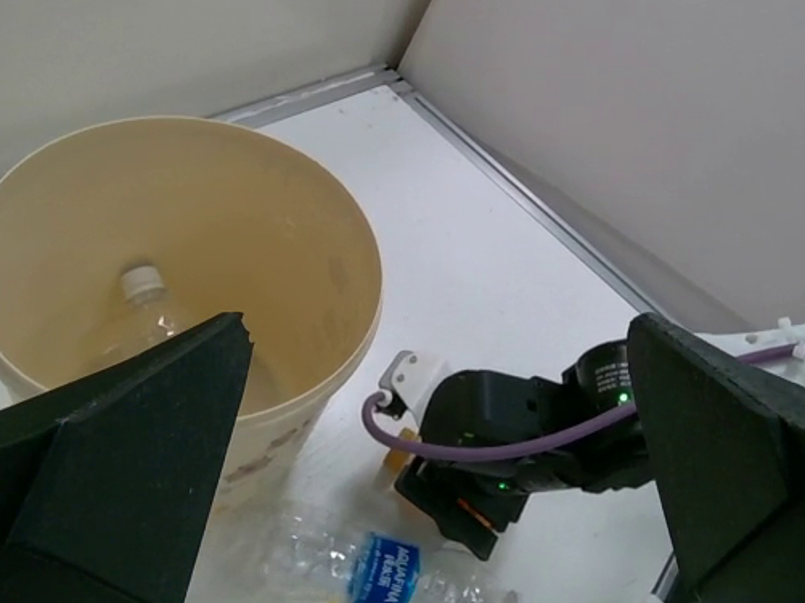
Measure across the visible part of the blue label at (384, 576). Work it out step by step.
Physical span: about 4.9 cm
Endpoints: (355, 567), (415, 586)
Apparent span = sqrt((415 - 355)^2 + (586 - 567)^2) = 63 px
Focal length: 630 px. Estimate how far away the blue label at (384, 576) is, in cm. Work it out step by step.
Depth = focal length * physical span / apparent span = 630 * 4.9 / 63 = 49.0 cm
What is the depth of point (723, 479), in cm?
9.5
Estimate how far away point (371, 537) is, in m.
0.502
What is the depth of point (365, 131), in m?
0.886
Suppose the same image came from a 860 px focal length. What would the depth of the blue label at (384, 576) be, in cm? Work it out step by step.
Depth = focal length * physical span / apparent span = 860 * 4.9 / 63 = 66.9 cm
